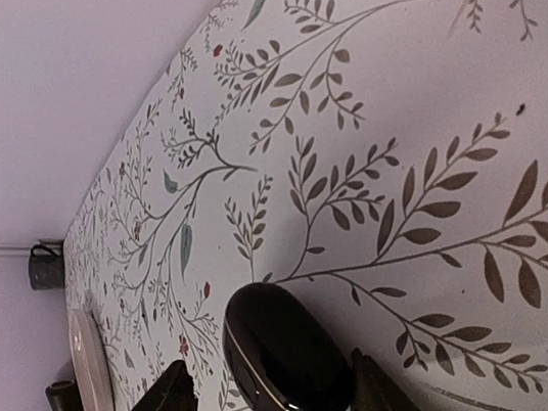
end effector aim correction toward the glossy black oval charging case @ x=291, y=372 (millimeters): right by 5, up by 8
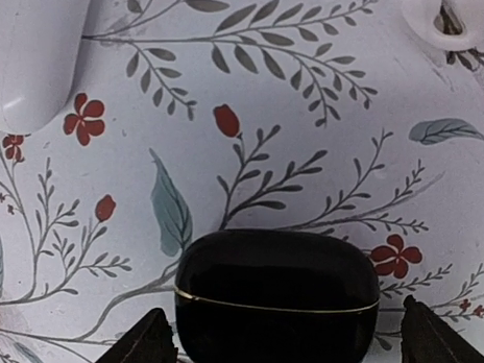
end effector aim correction toward the black charging case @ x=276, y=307 (millimeters): left by 3, up by 19
